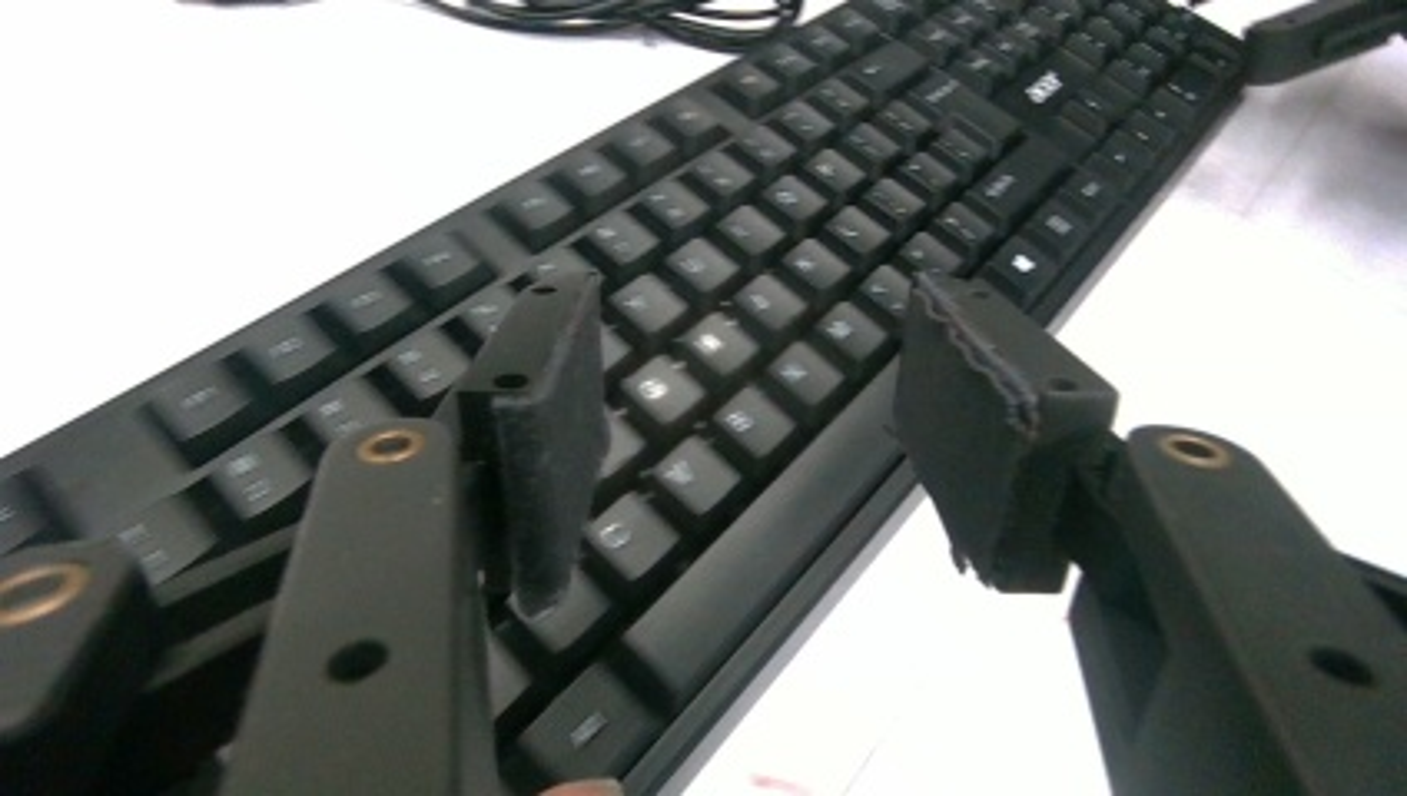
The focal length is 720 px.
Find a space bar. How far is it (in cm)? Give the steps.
Position in the image: (691, 628)
Opposite edges: (751, 507), (809, 562)
Span in pixels = sqrt((809 - 751)^2 + (562 - 507)^2) = 80 px
Physical span ≈ 1.6 cm
Depth = focal length * physical span / span in pixels = 720 * 1.6 / 80 = 14.4 cm
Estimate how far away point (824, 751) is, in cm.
14.3
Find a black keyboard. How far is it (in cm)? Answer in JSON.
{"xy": [950, 137], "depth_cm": 22.2}
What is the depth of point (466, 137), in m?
0.220
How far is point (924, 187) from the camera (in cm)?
20.8
